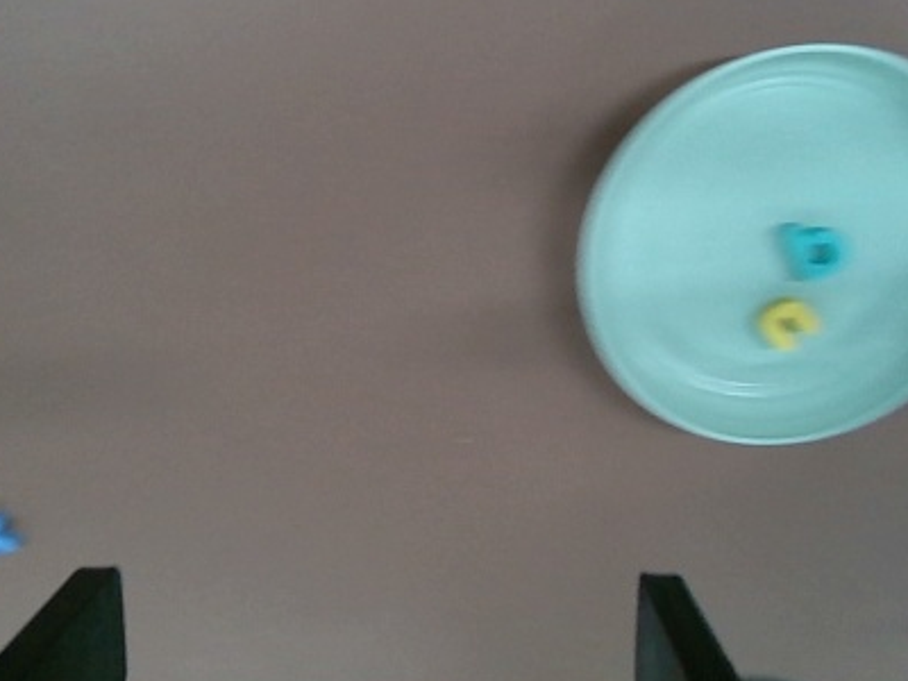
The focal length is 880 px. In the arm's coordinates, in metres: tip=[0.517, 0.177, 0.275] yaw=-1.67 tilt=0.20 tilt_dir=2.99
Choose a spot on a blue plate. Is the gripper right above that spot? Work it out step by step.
Blue plate: pixel (856, 144)
Where the gripper would land: (423, 218)
Gap right in the image ≈ 0.205 m
Gap up in the image ≈ 0.036 m
Image right, in the arm's axes = (cos(yaw), sin(yaw)) = (cos(-1.67), sin(-1.67)) = (-0.099, -0.995)
Image up, in the arm's axes = (-sin(yaw), cos(yaw)) = (0.995, -0.099)
Move = gap right * image right + gap up * image up = 0.205 * (-0.099, -0.995) + 0.036 * (0.995, -0.099) = (0.016, -0.208) m
Goal = tip + move = (0.517, 0.177) + (0.016, -0.208) = (0.533, -0.031) m
Length of the move = sqrt(0.016^2 + (-0.208)^2) = 0.209 m
Lined up (within 0.02 m)? 0.209 >= 0.02, so no
